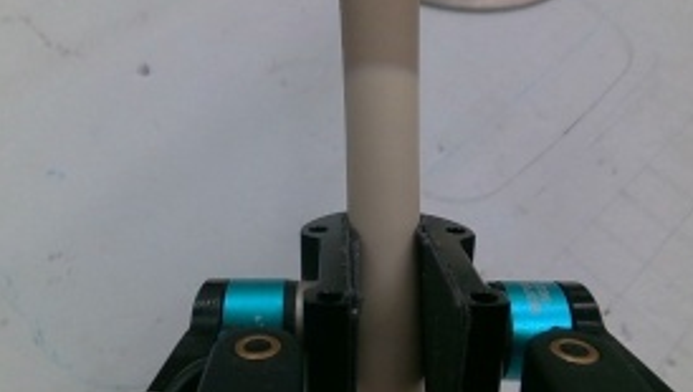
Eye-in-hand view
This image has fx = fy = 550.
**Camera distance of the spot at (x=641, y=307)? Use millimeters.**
About 194 mm.

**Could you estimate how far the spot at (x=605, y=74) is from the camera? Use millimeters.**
About 255 mm.

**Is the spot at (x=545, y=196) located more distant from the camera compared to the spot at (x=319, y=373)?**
Yes.

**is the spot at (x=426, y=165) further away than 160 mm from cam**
Yes.

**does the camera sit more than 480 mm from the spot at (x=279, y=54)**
No.

